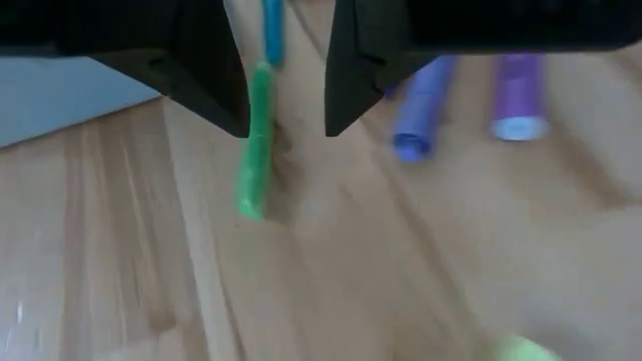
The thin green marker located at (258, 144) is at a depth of 151 mm.
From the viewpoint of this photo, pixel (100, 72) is 154 mm away.
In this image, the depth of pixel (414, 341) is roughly 112 mm.
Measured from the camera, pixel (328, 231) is 133 mm away.
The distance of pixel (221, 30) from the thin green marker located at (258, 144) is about 74 mm.
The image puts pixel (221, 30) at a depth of 80 mm.
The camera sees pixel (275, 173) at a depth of 148 mm.
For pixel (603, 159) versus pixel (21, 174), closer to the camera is pixel (603, 159).
